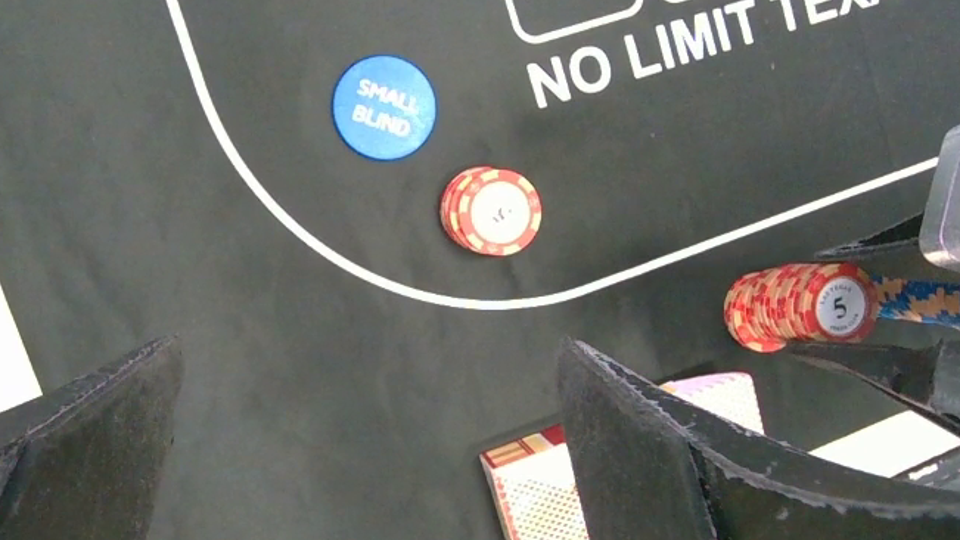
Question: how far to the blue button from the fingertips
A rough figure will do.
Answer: around 18 cm

